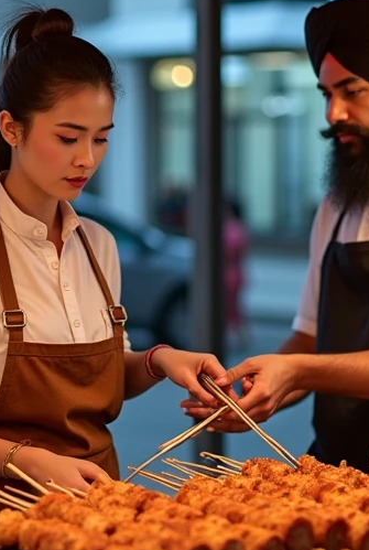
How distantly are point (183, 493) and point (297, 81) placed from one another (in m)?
22.8

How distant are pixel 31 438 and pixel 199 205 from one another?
279 cm

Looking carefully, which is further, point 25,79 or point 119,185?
point 119,185

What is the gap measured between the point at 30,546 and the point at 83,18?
25928 millimetres

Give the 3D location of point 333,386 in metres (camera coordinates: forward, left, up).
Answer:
(3.91, -0.41, -0.31)

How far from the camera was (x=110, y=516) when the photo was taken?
272cm

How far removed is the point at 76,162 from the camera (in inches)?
134

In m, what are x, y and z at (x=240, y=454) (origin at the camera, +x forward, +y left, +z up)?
(10.21, -0.40, -1.29)

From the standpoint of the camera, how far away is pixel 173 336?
1597 cm

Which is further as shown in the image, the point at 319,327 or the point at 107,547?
the point at 319,327

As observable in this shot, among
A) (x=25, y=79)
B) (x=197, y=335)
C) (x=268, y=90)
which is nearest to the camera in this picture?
(x=25, y=79)

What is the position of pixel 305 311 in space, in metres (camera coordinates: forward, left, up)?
(4.68, -0.40, -0.12)

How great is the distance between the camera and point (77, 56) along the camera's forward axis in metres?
3.43

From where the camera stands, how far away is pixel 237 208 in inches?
672

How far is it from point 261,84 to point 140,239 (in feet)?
34.3

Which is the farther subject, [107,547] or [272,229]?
[272,229]

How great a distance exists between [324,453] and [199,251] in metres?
1.98

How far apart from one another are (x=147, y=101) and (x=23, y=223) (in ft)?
79.7

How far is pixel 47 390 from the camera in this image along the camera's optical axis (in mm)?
3485

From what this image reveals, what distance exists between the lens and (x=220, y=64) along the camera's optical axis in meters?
5.89

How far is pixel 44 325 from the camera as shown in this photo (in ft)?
11.5

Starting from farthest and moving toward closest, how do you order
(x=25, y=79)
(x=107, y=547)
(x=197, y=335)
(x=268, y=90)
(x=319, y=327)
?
(x=268, y=90) → (x=197, y=335) → (x=319, y=327) → (x=25, y=79) → (x=107, y=547)

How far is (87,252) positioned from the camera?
375 cm
